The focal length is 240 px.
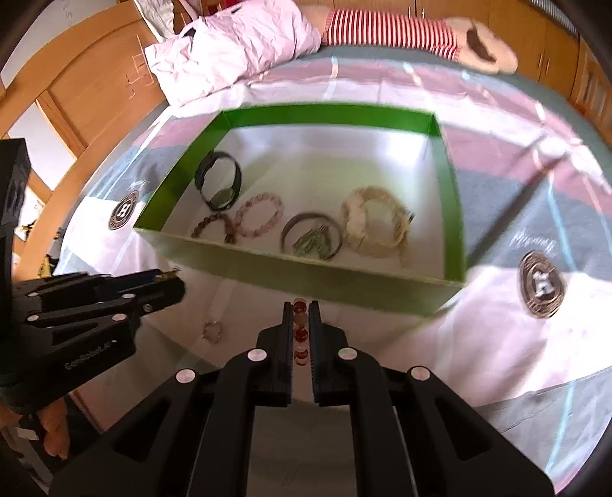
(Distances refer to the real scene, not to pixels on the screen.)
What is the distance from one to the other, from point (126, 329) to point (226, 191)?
0.23 meters

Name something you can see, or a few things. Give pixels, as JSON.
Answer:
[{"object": "bed", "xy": [497, 344]}, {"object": "red bead bracelet", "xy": [300, 332]}]

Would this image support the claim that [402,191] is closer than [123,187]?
Yes

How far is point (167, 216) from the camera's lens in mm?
229

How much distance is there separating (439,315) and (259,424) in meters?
0.17

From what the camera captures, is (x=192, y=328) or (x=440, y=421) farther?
(x=192, y=328)

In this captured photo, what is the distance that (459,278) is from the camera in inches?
4.64

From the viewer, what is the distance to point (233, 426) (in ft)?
0.15

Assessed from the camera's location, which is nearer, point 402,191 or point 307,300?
point 307,300

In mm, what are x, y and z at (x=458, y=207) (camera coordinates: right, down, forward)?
(108, -29, 134)

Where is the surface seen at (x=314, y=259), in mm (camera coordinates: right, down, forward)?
(12, 9, 215)

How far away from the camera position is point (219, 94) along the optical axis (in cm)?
50.3

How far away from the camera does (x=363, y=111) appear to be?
9.02 inches

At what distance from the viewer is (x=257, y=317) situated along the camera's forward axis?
19.8cm

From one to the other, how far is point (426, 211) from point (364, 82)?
1.224 ft

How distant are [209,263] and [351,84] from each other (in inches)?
18.07

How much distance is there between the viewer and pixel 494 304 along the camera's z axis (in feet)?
0.52

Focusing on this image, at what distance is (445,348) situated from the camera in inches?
6.09
